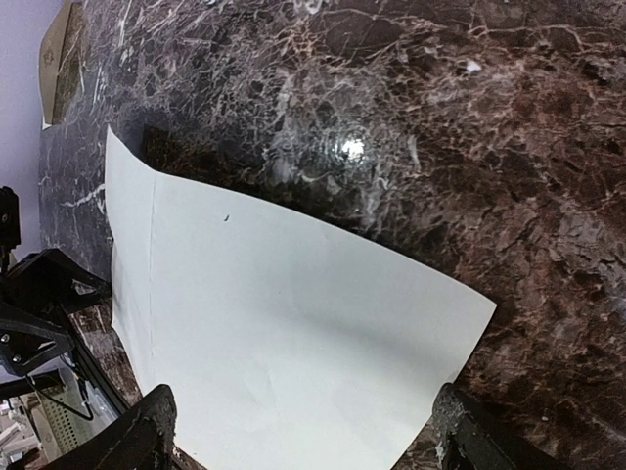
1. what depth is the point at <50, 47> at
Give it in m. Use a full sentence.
From the viewpoint of this photo, the point at <50, 47> is 0.370 metres away.
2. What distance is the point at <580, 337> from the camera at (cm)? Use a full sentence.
The estimated depth of the point at <580, 337> from the camera is 6.7 centimetres.
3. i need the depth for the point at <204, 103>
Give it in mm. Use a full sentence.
The point at <204, 103> sits 153 millimetres from the camera.
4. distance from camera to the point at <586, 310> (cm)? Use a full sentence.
Relative to the camera, the point at <586, 310> sits at a depth of 6.6 centimetres.
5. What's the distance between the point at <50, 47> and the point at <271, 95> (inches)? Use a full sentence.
The 3D distance between the point at <50, 47> and the point at <271, 95> comes to 20.6 inches.
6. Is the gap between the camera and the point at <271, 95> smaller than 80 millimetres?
Nope.
